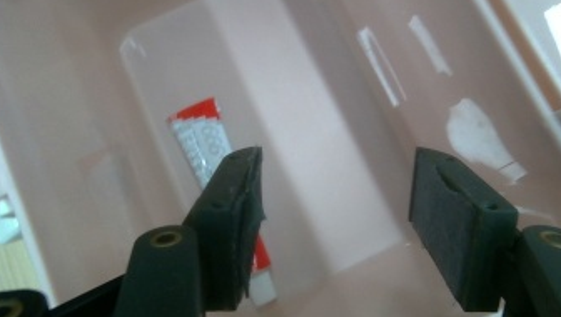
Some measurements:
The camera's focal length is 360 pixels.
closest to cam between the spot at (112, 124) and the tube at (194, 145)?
spot at (112, 124)
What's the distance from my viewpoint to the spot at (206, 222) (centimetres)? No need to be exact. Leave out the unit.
7
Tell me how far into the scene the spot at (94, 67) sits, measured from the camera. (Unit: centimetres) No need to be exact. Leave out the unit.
20
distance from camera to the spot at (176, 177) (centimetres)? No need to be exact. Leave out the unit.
23
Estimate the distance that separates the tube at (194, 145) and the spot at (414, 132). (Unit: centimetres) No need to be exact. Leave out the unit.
14
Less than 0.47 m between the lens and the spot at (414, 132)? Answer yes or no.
yes
